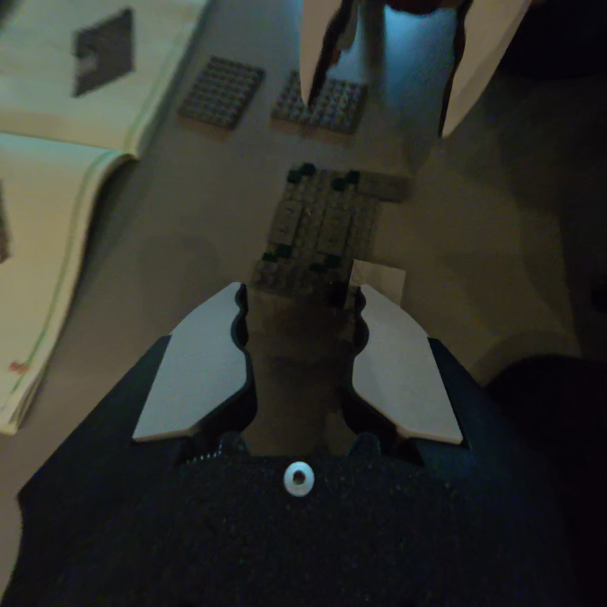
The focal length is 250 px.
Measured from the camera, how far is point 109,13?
230 mm

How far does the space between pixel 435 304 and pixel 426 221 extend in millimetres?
58

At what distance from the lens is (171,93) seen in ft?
0.68

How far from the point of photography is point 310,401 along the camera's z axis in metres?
0.15

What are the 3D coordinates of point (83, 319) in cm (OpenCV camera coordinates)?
(-14.0, 1.0, 16.2)

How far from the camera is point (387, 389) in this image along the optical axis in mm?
72

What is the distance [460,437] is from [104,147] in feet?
0.89

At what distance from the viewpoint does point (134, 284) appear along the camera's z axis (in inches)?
6.57

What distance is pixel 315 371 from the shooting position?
0.15 meters

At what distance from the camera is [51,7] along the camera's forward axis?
9.27 inches

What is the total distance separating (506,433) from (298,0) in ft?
1.16

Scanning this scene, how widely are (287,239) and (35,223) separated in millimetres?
163

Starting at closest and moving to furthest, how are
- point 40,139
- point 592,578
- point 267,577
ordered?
point 267,577 → point 592,578 → point 40,139

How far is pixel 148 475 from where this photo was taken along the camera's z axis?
2.06 inches

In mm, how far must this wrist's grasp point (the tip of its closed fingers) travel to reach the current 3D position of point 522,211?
159

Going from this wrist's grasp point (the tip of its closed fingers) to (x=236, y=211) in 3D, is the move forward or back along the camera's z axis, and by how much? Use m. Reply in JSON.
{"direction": "forward", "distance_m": 0.035}

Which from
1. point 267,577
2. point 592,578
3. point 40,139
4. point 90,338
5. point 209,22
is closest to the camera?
point 267,577

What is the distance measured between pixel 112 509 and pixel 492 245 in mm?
211

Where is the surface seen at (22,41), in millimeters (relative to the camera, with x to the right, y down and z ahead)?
(-248, -231, 224)

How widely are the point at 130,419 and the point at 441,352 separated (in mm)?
92

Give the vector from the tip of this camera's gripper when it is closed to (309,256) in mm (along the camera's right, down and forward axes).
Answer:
(5, -21, 23)

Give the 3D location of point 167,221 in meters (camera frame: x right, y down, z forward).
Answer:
(-0.095, -0.057, 0.178)

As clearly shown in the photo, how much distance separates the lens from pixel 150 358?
0.08 metres

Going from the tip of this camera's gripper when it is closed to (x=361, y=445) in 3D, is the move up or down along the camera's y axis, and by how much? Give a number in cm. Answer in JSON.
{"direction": "down", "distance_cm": 4.2}

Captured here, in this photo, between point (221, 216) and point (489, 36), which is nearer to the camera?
point (489, 36)

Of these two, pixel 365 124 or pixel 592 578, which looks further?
pixel 365 124

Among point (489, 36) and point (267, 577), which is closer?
point (267, 577)
